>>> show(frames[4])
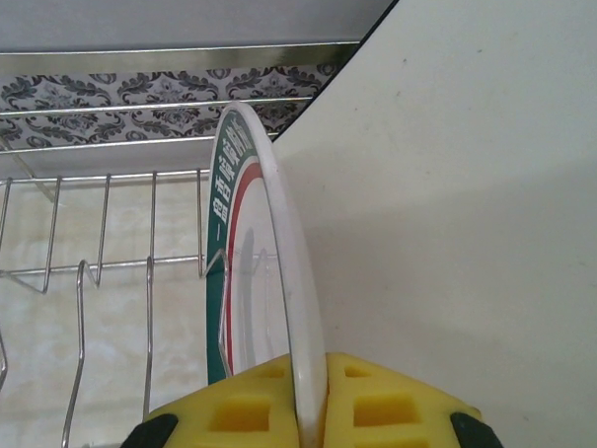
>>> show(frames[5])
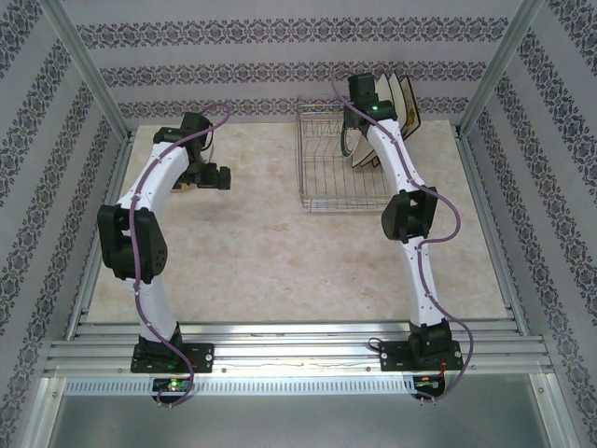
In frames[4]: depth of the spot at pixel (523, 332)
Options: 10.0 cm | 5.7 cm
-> 10.0 cm
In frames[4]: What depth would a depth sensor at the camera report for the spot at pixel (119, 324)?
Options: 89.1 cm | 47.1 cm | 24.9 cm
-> 24.9 cm
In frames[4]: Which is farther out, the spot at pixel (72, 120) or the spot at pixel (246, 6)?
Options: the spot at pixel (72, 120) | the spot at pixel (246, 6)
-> the spot at pixel (72, 120)
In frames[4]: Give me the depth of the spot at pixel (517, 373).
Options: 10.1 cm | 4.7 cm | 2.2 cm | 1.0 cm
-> 10.1 cm
